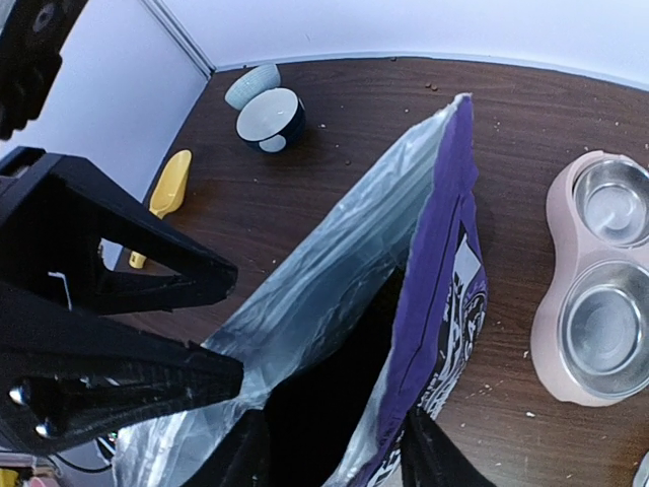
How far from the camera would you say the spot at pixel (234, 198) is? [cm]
approximately 54.8 centimeters
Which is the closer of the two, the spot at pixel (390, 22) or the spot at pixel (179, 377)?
the spot at pixel (179, 377)
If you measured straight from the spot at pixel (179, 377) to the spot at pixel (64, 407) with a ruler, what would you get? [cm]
approximately 4.2 centimeters
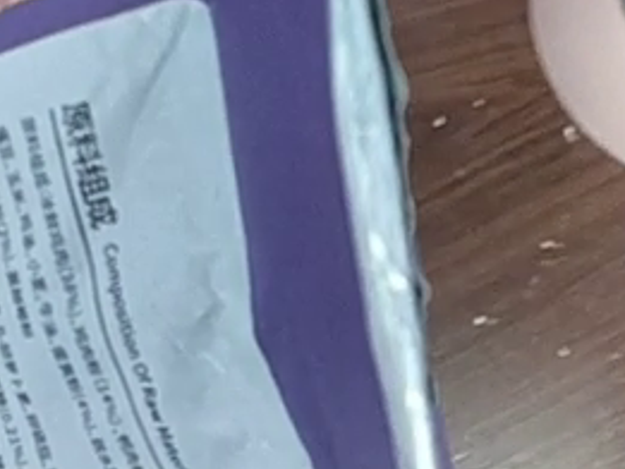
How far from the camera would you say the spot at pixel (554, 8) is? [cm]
approximately 35.6 centimeters
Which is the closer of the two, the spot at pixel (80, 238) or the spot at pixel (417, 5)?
the spot at pixel (80, 238)
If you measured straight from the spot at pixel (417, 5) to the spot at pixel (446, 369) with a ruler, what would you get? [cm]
approximately 16.6 centimeters
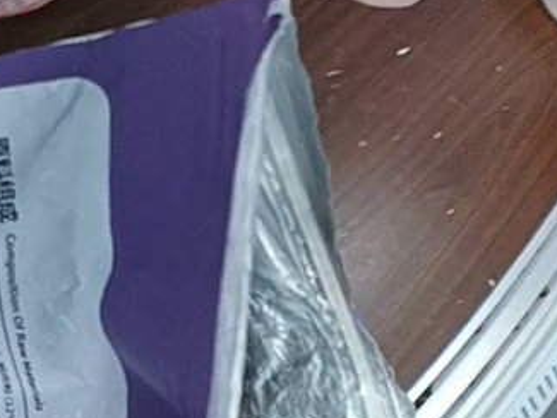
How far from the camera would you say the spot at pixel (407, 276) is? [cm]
approximately 39.1 centimeters
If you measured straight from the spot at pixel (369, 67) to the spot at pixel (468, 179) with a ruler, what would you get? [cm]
approximately 11.2 centimeters
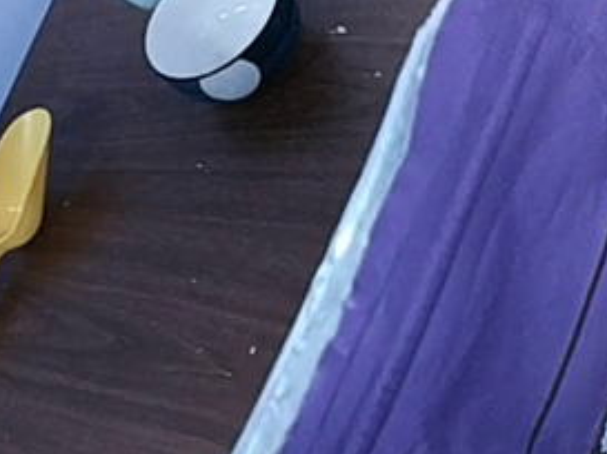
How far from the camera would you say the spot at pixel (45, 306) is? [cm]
approximately 55.8 centimeters
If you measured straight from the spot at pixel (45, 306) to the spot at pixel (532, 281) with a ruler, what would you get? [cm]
approximately 49.7 centimeters
